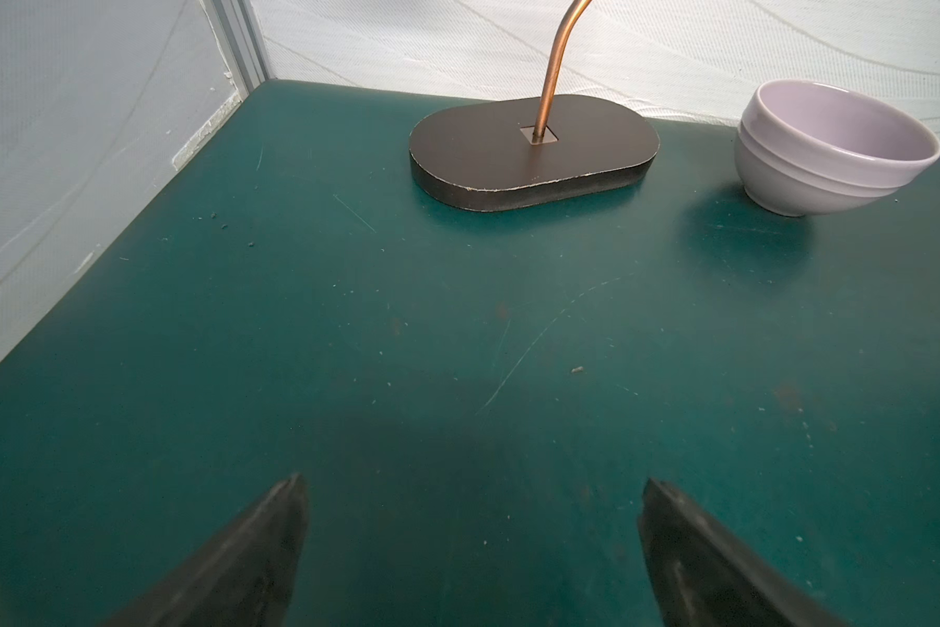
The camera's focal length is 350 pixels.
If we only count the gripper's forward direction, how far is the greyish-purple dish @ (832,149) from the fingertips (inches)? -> 7
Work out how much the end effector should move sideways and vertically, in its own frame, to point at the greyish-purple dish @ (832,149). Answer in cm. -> right by 22; up by 7
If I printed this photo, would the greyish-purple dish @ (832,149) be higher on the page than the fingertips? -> yes
